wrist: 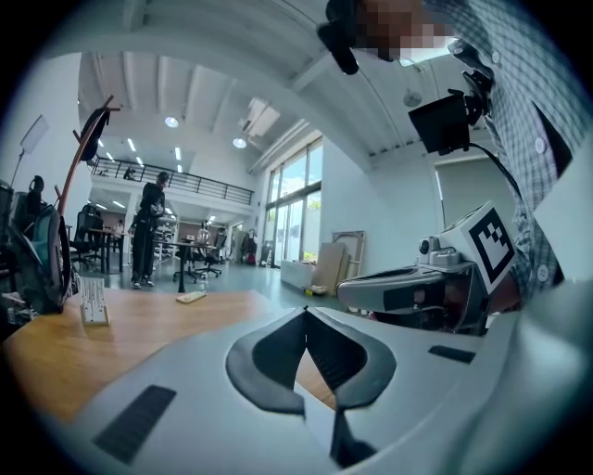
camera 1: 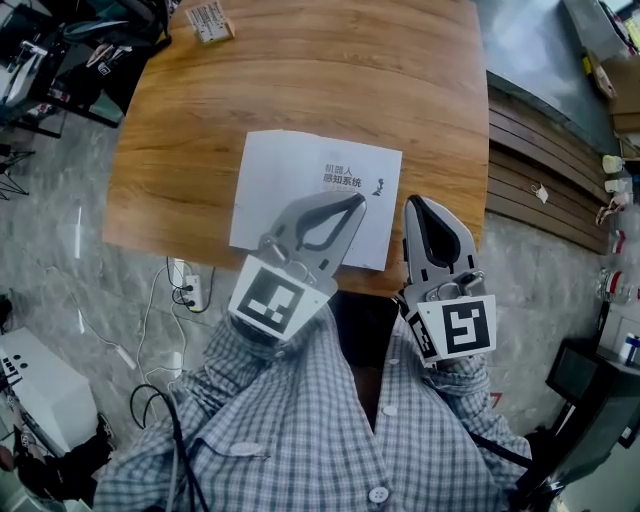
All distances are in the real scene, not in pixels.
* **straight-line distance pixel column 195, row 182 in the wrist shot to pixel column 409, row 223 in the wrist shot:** 6.45 m
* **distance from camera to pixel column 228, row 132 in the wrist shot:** 4.12 m
